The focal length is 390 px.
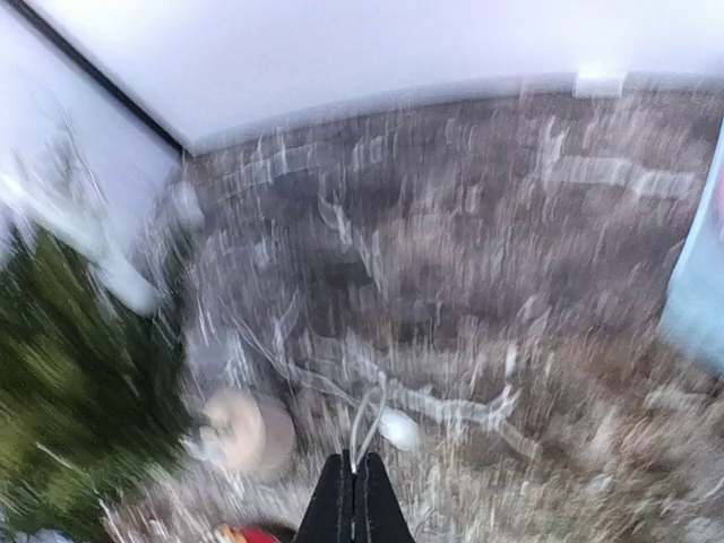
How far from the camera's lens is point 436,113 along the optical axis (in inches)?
18.42

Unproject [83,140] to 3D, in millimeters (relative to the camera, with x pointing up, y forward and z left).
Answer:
(268, 628, 547)

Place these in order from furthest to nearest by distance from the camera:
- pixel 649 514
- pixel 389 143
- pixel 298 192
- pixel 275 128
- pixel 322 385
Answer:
pixel 275 128 → pixel 298 192 → pixel 389 143 → pixel 322 385 → pixel 649 514

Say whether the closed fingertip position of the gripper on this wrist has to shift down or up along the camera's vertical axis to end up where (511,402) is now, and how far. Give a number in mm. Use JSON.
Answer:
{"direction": "down", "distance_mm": 49}

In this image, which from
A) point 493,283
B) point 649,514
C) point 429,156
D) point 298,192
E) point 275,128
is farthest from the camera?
point 275,128

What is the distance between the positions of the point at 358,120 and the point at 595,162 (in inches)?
13.27

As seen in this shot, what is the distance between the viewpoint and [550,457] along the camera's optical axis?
23.8 centimetres

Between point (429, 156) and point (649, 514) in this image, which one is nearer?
point (649, 514)

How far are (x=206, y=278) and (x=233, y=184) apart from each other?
18.2 centimetres

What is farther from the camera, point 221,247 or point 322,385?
point 221,247

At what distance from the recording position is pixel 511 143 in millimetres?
388

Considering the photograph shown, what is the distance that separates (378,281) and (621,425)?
261 mm

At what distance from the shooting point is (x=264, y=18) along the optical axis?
0.451m

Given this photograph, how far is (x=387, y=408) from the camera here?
0.321m

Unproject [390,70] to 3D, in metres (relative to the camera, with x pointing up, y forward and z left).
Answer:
(0.278, 0.484, -0.054)

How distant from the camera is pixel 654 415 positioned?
0.688ft

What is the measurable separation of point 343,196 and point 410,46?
217 millimetres

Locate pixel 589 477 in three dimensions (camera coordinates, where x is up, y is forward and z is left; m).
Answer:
(-0.148, 0.215, -0.171)

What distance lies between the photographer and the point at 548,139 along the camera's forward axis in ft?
1.200

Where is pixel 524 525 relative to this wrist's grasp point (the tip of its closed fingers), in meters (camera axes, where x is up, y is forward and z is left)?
(-0.132, 0.128, -0.125)

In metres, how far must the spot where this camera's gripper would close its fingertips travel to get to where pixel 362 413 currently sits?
0.246

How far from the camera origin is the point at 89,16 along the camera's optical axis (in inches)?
18.86

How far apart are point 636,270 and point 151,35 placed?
74.6 cm

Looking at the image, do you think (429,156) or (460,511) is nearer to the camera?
(460,511)

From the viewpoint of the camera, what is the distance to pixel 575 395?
0.250 meters

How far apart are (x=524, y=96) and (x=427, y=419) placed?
0.385 metres

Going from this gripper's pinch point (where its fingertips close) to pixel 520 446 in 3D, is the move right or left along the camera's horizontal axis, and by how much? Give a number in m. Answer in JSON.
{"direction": "right", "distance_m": 0.127}
